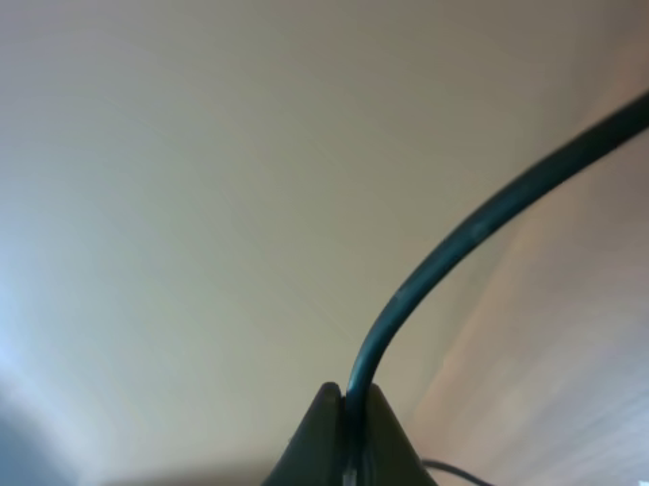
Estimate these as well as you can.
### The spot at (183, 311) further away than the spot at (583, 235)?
yes

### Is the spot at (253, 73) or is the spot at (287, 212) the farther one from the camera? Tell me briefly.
The farther one is the spot at (287, 212).

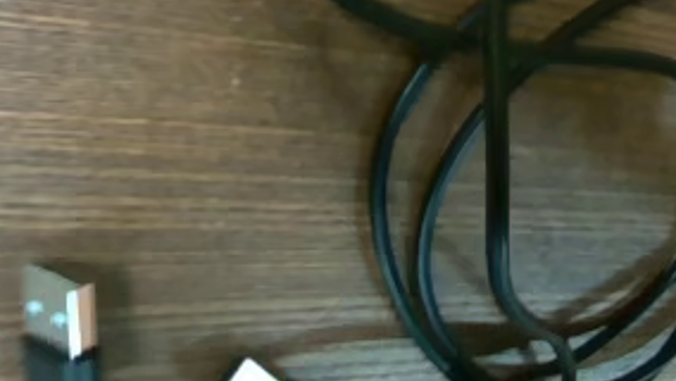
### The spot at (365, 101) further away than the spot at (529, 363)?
no

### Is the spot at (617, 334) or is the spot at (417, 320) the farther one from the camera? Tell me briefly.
The farther one is the spot at (617, 334).

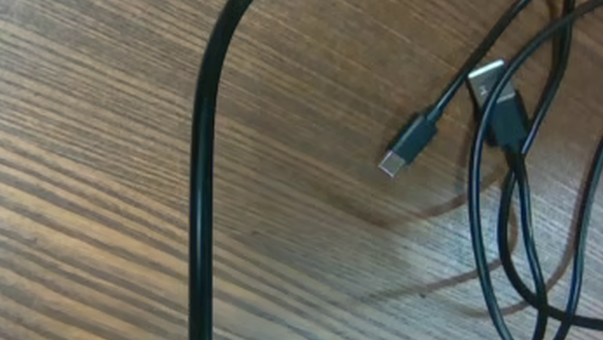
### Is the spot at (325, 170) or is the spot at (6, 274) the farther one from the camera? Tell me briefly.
The farther one is the spot at (325, 170).

